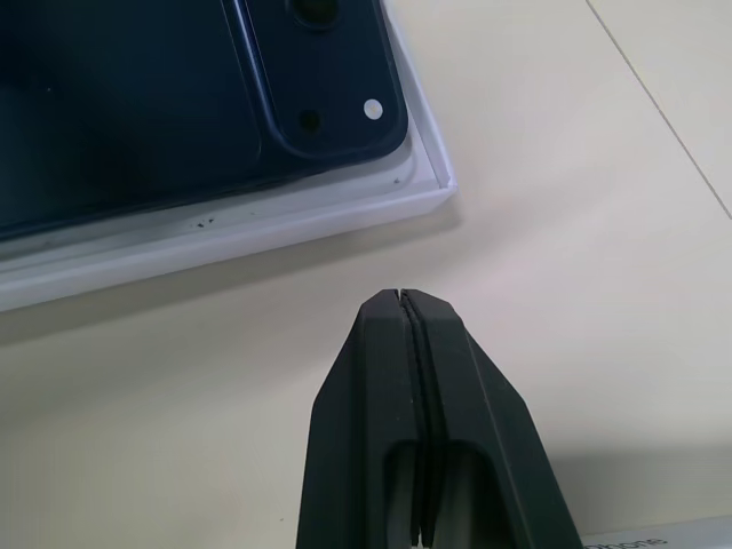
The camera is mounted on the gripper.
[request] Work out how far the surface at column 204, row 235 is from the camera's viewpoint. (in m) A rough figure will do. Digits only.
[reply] 0.12
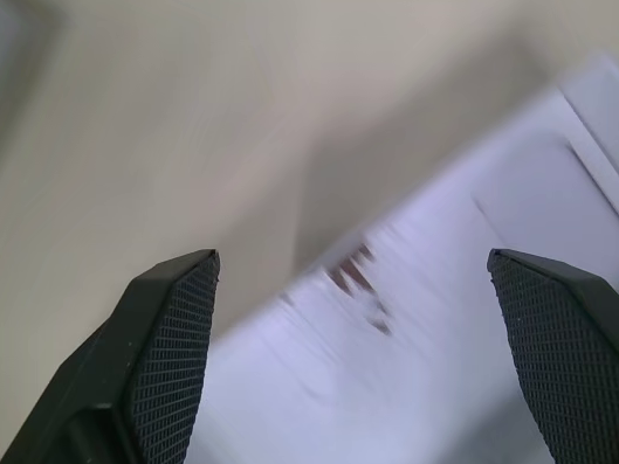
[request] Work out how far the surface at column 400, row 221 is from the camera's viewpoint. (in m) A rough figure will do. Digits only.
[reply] 0.13
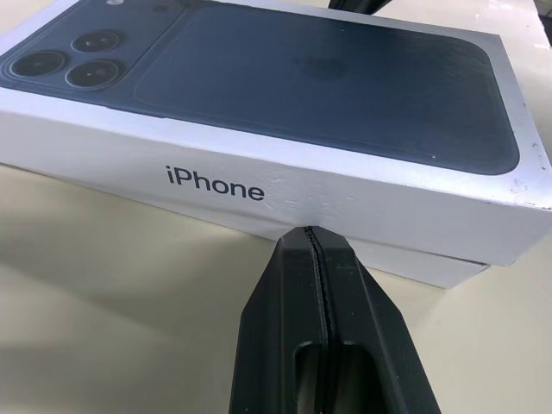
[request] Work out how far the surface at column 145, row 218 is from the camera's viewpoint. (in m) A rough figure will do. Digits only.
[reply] 0.12
